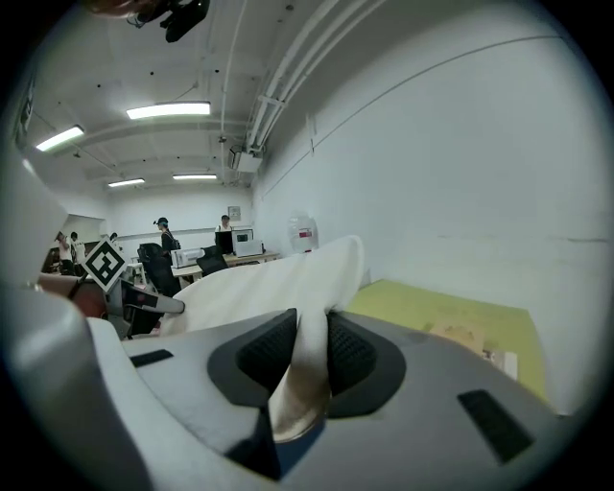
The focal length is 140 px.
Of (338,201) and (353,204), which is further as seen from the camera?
(338,201)

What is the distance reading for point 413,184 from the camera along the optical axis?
0.77m

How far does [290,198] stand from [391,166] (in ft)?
6.02

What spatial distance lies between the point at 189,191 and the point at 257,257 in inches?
198.36

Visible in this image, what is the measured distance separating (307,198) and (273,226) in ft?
5.57

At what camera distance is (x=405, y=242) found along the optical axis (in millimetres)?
873

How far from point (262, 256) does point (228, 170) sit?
374.9 cm

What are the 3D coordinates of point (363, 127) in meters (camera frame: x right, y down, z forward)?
(0.486, -0.997, 1.006)

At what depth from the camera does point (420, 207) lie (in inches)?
29.60

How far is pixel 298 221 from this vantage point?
1793 millimetres

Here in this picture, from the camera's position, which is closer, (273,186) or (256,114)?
(256,114)

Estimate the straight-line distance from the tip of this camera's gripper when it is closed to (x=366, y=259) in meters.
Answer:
1.20

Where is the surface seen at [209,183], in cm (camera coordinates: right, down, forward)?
(-408.1, -249.0, 519.5)

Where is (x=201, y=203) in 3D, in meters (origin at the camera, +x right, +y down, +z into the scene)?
(-4.357, -1.624, 5.170)

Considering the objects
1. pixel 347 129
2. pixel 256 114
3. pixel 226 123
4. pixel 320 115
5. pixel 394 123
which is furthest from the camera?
pixel 226 123

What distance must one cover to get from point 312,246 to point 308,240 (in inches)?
4.22

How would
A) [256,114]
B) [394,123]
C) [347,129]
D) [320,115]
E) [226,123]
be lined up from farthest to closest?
[226,123]
[256,114]
[320,115]
[347,129]
[394,123]

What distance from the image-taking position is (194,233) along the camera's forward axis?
5.18m

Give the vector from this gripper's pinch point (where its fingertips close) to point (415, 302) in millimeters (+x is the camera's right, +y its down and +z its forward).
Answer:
(579, 261, 517)

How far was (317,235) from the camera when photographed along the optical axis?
184.3 cm

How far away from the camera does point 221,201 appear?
5.53 m

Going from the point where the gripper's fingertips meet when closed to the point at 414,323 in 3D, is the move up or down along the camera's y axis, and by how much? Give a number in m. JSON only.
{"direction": "down", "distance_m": 0.277}

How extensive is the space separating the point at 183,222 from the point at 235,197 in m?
2.44

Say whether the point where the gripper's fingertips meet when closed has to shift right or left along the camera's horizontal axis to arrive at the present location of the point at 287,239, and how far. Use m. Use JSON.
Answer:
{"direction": "left", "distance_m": 0.360}

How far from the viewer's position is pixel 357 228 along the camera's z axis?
1244 millimetres

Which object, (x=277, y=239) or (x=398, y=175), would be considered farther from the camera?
(x=277, y=239)

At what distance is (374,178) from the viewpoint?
1.02 m
